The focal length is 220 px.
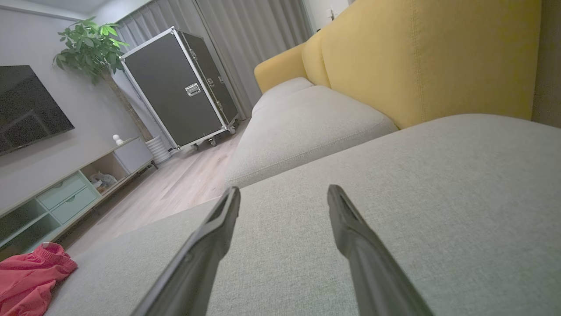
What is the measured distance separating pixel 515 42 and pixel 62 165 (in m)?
3.253

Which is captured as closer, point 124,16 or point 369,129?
point 369,129

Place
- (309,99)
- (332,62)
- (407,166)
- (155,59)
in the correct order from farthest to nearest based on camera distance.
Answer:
(155,59), (332,62), (309,99), (407,166)

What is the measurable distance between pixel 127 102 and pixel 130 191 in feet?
4.463

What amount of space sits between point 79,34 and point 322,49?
303.1cm

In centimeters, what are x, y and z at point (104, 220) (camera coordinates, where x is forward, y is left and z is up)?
(197.8, 165.0, -41.6)

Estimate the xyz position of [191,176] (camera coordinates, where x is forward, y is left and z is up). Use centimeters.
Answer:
(204.7, 84.7, -1.0)

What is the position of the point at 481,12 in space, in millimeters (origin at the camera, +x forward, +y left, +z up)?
(420, -418, 341)

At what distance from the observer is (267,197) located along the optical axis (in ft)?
1.253

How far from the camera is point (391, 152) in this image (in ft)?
1.185

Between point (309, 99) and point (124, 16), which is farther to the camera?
point (124, 16)

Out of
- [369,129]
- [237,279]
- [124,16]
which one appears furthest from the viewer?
[124,16]

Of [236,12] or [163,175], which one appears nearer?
[163,175]

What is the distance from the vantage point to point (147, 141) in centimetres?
305.2

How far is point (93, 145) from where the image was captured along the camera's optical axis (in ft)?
8.327

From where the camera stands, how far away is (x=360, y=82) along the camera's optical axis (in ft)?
2.746

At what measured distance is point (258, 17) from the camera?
3094 mm

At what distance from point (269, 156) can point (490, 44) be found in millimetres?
586

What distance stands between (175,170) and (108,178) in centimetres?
74.7

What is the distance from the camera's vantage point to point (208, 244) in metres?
0.075

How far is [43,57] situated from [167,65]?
4.664 feet

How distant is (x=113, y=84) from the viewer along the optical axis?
283.3cm

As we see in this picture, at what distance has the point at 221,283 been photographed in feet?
0.818
